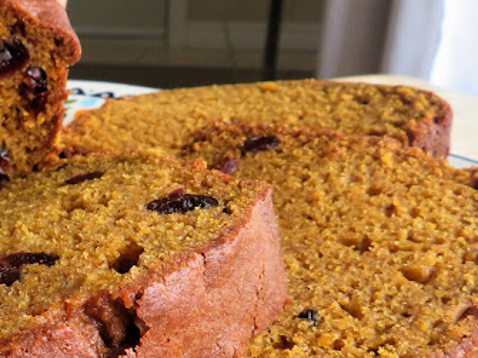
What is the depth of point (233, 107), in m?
0.337
